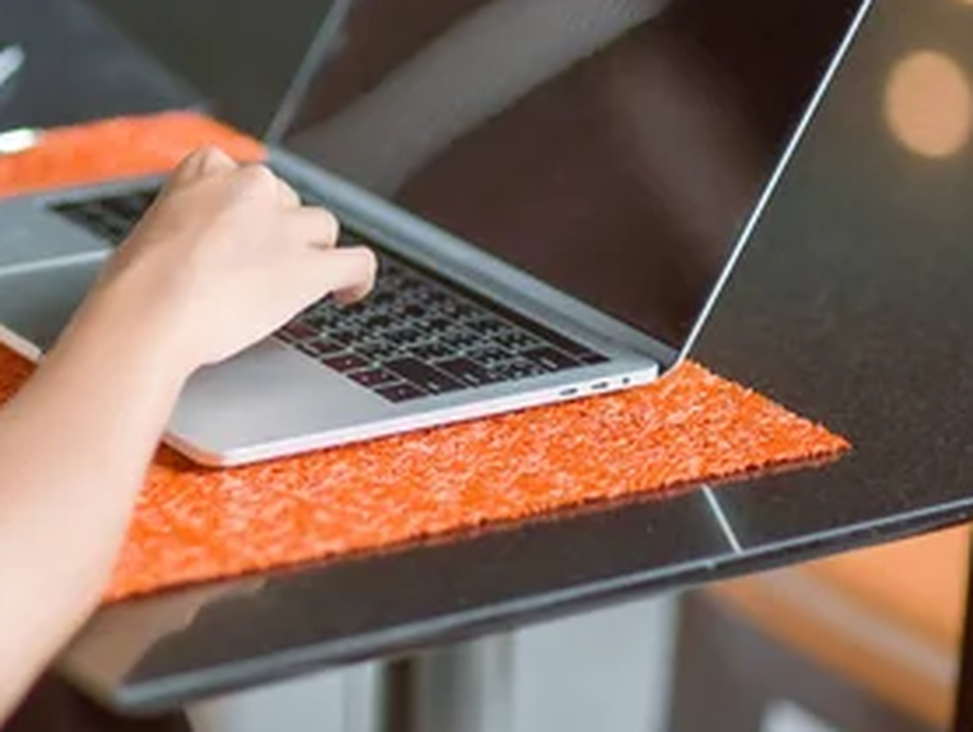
Tell me how far into the scene the laptop sits, measured from the camera.
A. 8.77 metres
B. 18.90 metres
C. 4.07 metres
D. 1.89 metres
D
distance from camera to the laptop keyboard?
A. 1.80 metres
B. 2.55 metres
C. 1.27 metres
D. 3.62 metres
A
I want to know how far the orange placemat is from the camera.
A. 1.68 metres
B. 3.64 metres
C. 0.78 metres
D. 0.36 metres
A
